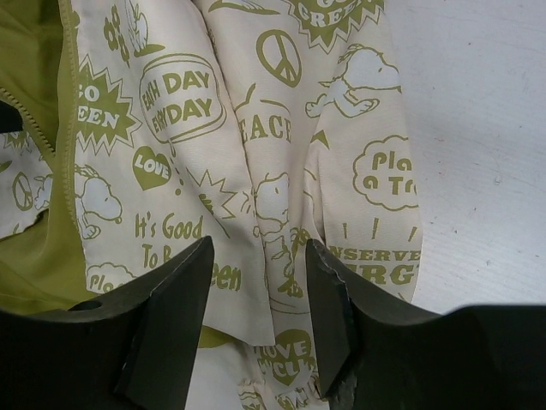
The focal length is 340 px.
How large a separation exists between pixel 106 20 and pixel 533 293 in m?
0.280

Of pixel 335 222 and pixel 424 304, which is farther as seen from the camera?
pixel 424 304

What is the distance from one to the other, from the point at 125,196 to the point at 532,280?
0.234 meters

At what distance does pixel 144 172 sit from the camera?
0.635 feet

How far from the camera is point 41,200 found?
24.2cm

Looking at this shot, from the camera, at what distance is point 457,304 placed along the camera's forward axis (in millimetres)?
187

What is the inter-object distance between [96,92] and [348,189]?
0.165 m

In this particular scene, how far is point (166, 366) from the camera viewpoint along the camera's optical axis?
8.7cm

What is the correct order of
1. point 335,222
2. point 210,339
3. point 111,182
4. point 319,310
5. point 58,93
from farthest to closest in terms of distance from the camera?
point 58,93 → point 111,182 → point 210,339 → point 335,222 → point 319,310

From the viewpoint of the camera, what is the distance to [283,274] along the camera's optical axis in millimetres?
153

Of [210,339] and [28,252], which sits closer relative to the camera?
[210,339]

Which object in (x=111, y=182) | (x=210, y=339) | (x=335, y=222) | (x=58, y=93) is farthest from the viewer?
(x=58, y=93)

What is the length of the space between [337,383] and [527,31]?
9.53 inches

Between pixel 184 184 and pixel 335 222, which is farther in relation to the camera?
pixel 184 184

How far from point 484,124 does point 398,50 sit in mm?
75

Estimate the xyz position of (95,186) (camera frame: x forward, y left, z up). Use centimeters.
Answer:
(20.4, 10.9, 1.1)

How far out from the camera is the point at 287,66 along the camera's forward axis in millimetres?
177

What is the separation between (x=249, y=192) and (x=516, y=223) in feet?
0.503

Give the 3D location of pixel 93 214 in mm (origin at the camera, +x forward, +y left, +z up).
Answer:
(203, 110, -6)

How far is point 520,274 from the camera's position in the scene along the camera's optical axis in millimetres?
183

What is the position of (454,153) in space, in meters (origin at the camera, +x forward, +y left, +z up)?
(0.204, -0.111, 0.031)

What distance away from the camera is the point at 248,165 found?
16.2 centimetres

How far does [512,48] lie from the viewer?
20.8cm
